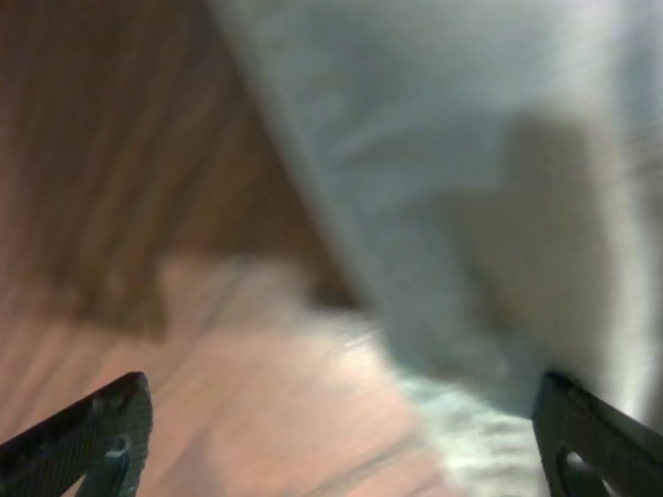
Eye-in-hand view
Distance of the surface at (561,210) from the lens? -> Looks like 9.5 centimetres.
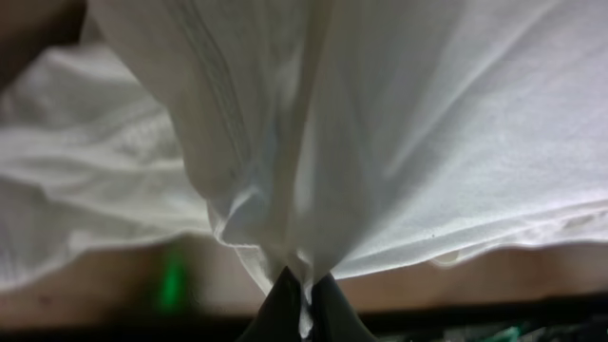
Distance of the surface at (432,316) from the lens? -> Looks like 33.5 centimetres.
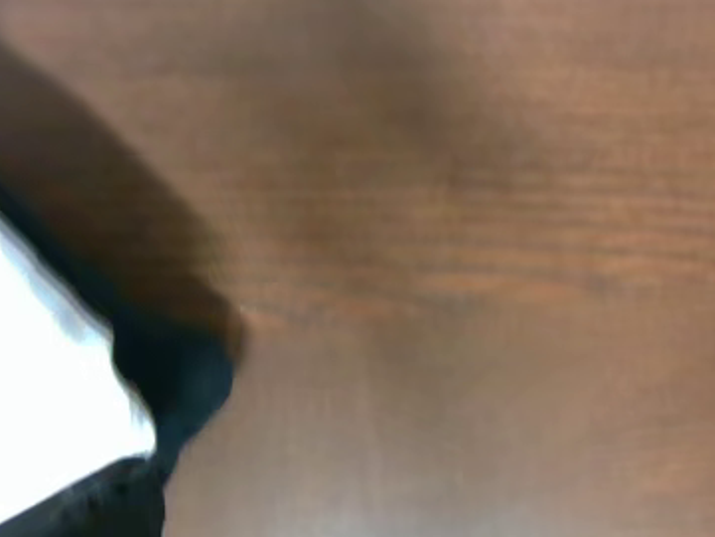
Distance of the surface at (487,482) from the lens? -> Looks like 32.6 centimetres.
